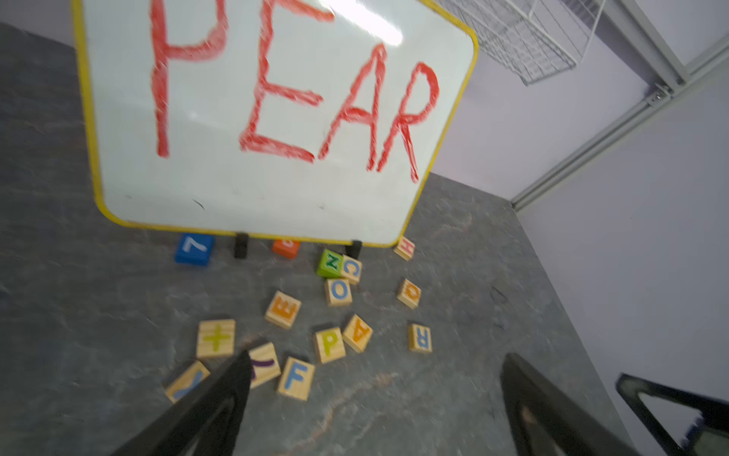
Does the end effector need a leftward or rightward shift to align with the blue cube near (x=196, y=244)?
=> Left.
What about the block near (x=294, y=383), within 8.9 cm of the jaw tips? Yes or no?
=> No.
whats the distance to the orange cube near (x=284, y=247) from the gripper fingers
Answer in centimeters. No need to be exact.
=> ~26 cm.
how far ahead along the gripper direction is the blue cube near (x=196, y=244)
Answer in centimeters. No need to be exact.
=> ~18 cm.
From this vantage point, how far off is the plus-sign cube near (x=216, y=331)? Answer in centimeters. No need to be exact.
=> ~25 cm.
Relative to my gripper, is the plus-sign cube near (x=216, y=331) on the left or the right?
=> Left.
